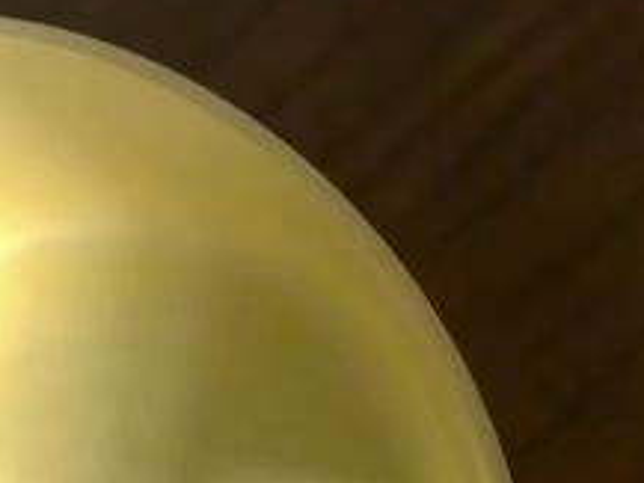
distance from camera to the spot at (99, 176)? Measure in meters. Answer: 0.12 m
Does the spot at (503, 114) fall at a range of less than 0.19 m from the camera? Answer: yep
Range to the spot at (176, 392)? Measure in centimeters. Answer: 13 cm
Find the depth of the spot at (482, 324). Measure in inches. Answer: 5 in
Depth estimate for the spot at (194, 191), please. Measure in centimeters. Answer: 12 cm
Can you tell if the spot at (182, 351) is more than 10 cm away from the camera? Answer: yep
